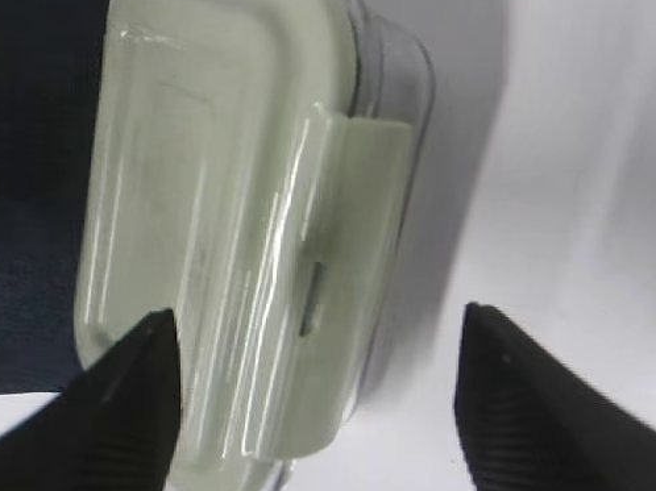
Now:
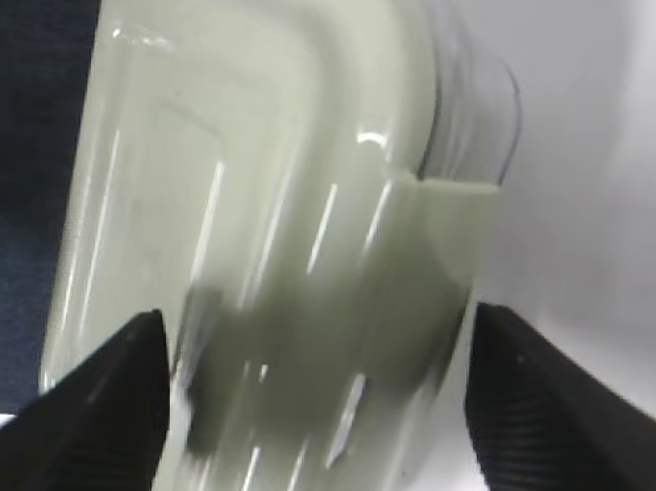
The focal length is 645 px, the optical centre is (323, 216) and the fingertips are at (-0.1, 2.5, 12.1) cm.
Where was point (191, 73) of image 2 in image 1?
[183, 59]
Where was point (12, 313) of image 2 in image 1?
[38, 291]
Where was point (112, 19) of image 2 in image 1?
[120, 23]
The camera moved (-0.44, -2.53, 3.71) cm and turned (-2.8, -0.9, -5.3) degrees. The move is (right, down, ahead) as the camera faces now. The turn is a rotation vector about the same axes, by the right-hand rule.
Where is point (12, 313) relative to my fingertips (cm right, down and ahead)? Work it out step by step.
Same point in image 1: (38, 291)
Lens distortion: small
Without the rotation = (38, 291) rotated by (2.8, 0.9, 5.3) degrees = (47, 233)
Parallax in y = 233 − 313 = -80 px
Pixels from centre = 233 − 216 = 17 px
Depth = (focal length × move down − pixels from centre × move ahead) ÷ parallax = (645 × (-2.53) − 17 × 3.71) ÷ (-80) = (-1631.85 − 63.07) ÷ (-80) = -1694.92 ÷ (-80) = 21.2 cm
Right of the camera = (x − centre x) × depth ÷ focal length = (12 − 323) × 21.2 ÷ 645 = -10.2 cm
Down from the camera = (y − centre y) × depth ÷ focal length = (313 − 216) × 21.2 ÷ 645 = 3.2 cm
From the fingertips = (right, down, depth) − fingertips = (-10.2, 3.2, 21.2) − (-0.1, 2.5, 12.1) = (-10.1, 0.7, 9.1) cm
Between the fingers? no
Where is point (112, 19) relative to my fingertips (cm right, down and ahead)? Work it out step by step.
Same point in image 1: (120, 23)
Lens distortion: small
Without the rotation = (120, 23) rotated by (2.8, 0.9, 5.3) degrees = (148, -29)
Parallax in y = -29 − 19 = -48 px
Pixels from centre = -29 − 216 = -245 px
Depth = (focal length × move down − pixels from centre × move ahead) ÷ parallax = (645 × (-2.53) − (-245) × 3.71) ÷ (-48) = (-1631.85 − (-908.95)) ÷ (-48) = -722.9 ÷ (-48) = 15.1 cm
Right of the camera = (x − centre x) × depth ÷ focal length = (112 − 323) × 15.1 ÷ 645 = -4.9 cm
Down from the camera = (y − centre y) × depth ÷ focal length = (19 − 216) × 15.1 ÷ 645 = -4.6 cm
From the fingertips = (right, down, depth) − fingertips = (-4.9, -4.6, 15.1) − (-0.1, 2.5, 12.1) = (-4.8, -7.1, 3.0) cm
Between the fingers? no
